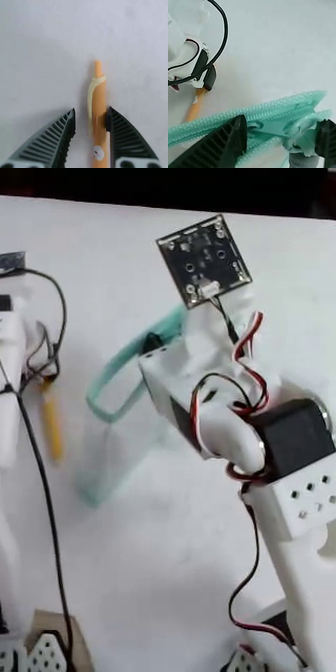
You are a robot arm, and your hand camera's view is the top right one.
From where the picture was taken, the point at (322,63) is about 35.6 cm away.
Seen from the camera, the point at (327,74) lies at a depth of 35.0 cm.
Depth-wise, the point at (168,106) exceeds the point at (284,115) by 19.2 cm.
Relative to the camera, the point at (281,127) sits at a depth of 13.2 cm.
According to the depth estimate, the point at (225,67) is 35.7 cm from the camera.
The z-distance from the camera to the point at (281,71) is 35.4 cm.
